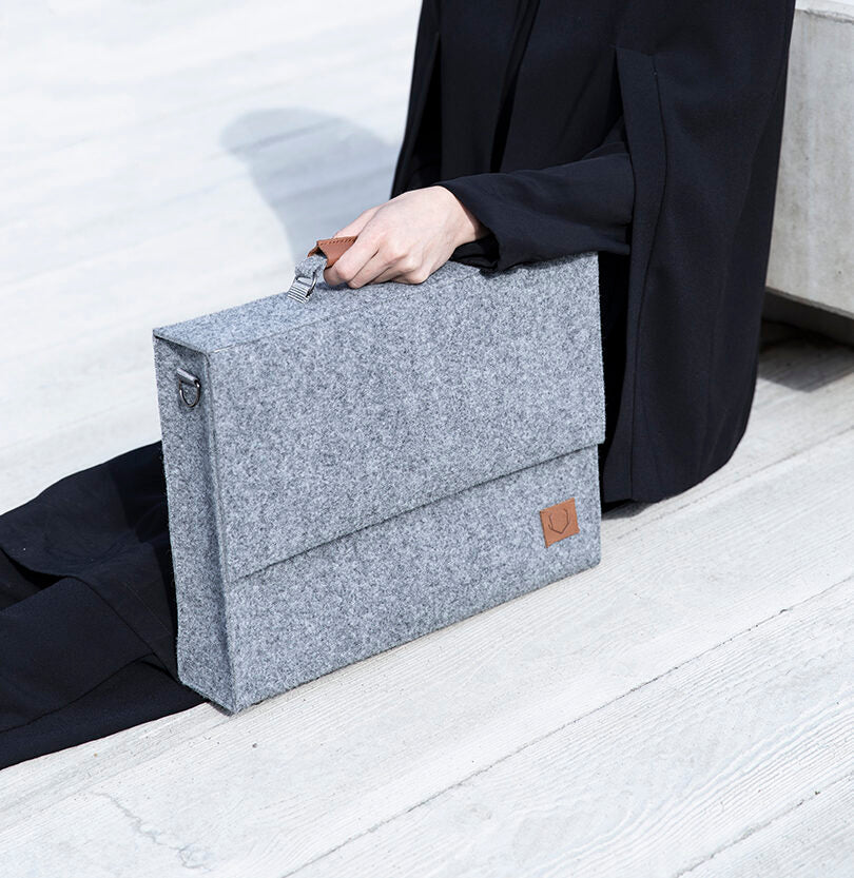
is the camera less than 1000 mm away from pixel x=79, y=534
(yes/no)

No.

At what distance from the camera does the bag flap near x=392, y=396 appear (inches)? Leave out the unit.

70.9

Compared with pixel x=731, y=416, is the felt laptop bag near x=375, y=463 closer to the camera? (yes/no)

Yes.

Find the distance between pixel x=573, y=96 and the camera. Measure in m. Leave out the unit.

2.077

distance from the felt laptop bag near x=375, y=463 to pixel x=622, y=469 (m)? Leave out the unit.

0.353

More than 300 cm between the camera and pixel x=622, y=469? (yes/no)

No.

